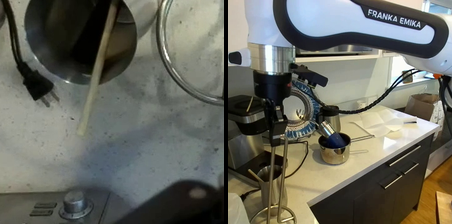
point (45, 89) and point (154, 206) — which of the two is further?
point (45, 89)

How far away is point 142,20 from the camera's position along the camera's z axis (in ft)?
1.272

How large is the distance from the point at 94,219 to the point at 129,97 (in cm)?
14.4

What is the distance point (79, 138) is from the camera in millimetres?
588

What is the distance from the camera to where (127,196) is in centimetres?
61.1

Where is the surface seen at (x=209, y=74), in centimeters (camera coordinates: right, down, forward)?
(10.6, -4.1, 51.6)

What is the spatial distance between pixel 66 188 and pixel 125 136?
11.3 cm

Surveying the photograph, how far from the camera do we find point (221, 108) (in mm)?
530

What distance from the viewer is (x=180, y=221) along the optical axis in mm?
108

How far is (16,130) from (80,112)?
0.083 m

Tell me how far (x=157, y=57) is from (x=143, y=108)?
0.211ft

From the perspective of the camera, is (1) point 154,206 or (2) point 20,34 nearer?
(1) point 154,206

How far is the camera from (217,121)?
1.770ft

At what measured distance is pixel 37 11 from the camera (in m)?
0.365

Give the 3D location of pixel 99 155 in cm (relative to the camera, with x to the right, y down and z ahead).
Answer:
(-1.3, 5.2, 59.2)

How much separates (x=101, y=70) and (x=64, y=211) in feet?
0.858

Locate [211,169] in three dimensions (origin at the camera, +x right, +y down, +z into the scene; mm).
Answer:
(119, 69, 568)

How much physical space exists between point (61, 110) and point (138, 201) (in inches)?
5.94

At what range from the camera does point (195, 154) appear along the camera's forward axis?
563 mm

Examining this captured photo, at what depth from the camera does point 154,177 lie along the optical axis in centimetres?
59.0
